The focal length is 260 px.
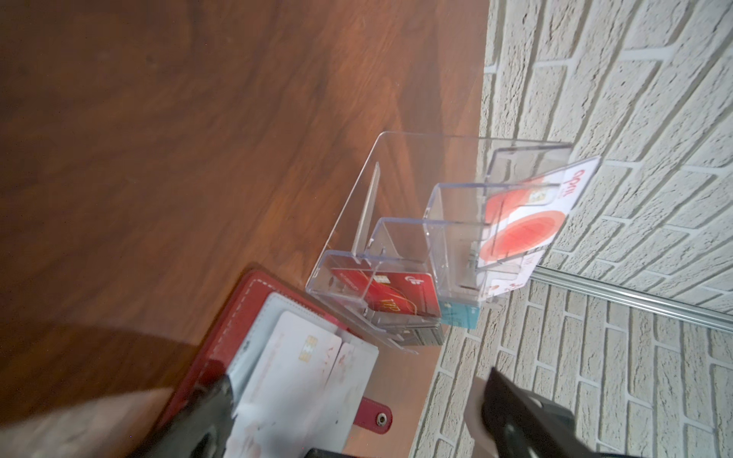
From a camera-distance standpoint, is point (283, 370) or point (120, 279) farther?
point (283, 370)

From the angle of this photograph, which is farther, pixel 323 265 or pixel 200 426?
pixel 323 265

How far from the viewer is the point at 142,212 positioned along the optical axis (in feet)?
0.214

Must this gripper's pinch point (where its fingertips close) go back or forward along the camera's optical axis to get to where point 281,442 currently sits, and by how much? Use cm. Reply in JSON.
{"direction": "forward", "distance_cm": 2.9}

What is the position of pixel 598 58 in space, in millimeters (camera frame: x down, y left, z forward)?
(-225, -320, 342)

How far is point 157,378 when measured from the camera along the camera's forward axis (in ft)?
0.253

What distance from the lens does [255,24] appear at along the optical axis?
0.080m

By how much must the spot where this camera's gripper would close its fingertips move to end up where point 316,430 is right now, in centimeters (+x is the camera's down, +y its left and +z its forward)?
(5.2, 2.4, 5.3)

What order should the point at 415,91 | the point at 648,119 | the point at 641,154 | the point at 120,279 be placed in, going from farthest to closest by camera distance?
the point at 641,154 → the point at 648,119 → the point at 415,91 → the point at 120,279

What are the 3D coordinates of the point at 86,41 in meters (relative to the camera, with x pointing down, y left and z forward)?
(-0.037, 0.055, 0.051)

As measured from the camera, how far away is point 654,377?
0.621m

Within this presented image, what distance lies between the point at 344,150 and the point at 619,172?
57.4 cm

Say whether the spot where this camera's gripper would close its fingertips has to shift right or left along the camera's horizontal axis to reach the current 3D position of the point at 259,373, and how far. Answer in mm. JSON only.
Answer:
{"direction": "left", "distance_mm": 40}

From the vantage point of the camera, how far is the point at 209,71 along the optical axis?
0.234 feet

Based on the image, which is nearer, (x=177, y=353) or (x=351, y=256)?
(x=177, y=353)

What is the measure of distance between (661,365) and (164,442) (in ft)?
3.293

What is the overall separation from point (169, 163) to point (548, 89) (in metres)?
0.512

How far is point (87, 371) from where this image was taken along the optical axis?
6.3 cm

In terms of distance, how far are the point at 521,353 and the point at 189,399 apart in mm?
864

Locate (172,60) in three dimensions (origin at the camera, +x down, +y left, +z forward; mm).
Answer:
(-42, 47, 64)

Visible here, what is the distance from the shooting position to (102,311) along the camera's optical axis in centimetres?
6.3

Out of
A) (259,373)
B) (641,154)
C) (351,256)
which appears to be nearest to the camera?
(259,373)

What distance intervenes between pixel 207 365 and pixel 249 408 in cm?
2.8

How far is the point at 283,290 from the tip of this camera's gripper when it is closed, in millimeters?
49

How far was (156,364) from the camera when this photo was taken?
7.6 cm

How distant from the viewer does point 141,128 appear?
0.202ft

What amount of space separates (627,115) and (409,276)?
1.604ft
